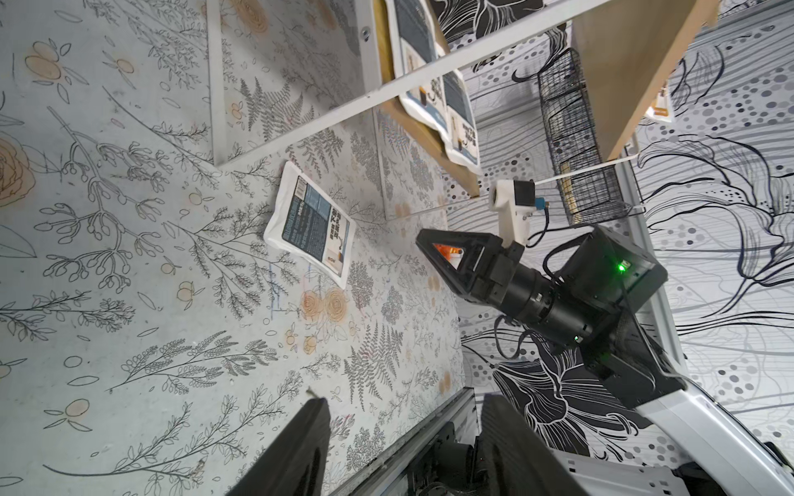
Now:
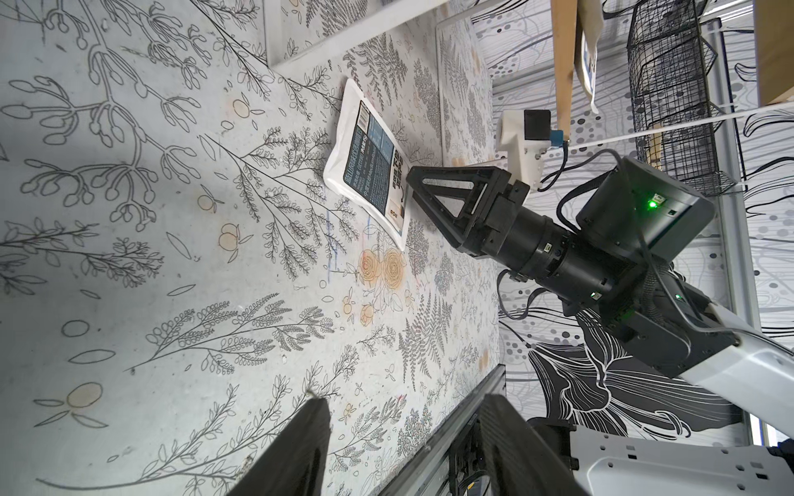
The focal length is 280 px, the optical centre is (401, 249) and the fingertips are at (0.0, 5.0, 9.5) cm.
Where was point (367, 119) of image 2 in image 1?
[304, 189]
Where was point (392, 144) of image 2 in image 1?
[329, 204]
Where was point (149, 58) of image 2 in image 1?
[128, 178]
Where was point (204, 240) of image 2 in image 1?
[165, 295]
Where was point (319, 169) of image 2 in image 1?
[261, 232]
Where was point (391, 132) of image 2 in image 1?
[327, 195]
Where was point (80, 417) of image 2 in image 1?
[73, 423]
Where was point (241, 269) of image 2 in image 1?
[195, 314]
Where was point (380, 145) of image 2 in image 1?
[317, 207]
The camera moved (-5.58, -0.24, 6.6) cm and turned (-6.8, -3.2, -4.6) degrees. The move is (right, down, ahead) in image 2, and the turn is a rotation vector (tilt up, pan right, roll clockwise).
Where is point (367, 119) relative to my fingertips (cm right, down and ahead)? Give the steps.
Same point in image 1: (304, 189)
Lens distortion: small
Without the rotation = (304, 189) rotated by (6.8, 3.2, 4.6) degrees = (325, 147)
Shift in x = 325 - 367 = -42 px
Pixels from centre = 325 - 401 = -76 px
Depth = (focal length * move right - pixels from centre * move ahead) / shift = (280 * (-5.58) - (-76) * 6.6) / (-42) = (-1562.4 - (-501.6)) / (-42) = -1060.8 / (-42) = 25.3 cm
Right of the camera ~ -3.0 cm
Down from the camera ~ -11.0 cm
Offset = (right, down, depth) - fingertips = (-3.0, -11.0, 25.3) - (0.0, 5.0, 9.5) = (-3.0, -16.0, 15.8) cm
Is that point where the fingertips would close? no
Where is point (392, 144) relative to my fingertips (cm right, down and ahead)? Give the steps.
Same point in image 1: (329, 204)
Lens distortion: small
Without the rotation = (329, 204) rotated by (6.8, 3.2, 4.6) degrees = (349, 165)
Shift in x = 349 - 392 = -43 px
Pixels from centre = 349 - 401 = -52 px
Depth = (focal length * move right - pixels from centre * move ahead) / shift = (280 * (-5.58) - (-52) * 6.6) / (-43) = (-1562.4 - (-343.2)) / (-43) = -1219.2 / (-43) = 28.4 cm
Right of the camera ~ -0.9 cm
Down from the camera ~ -10.0 cm
Offset = (right, down, depth) - fingertips = (-0.9, -10.0, 28.4) - (0.0, 5.0, 9.5) = (-0.9, -15.0, 18.9) cm
Is that point where the fingertips would close? no
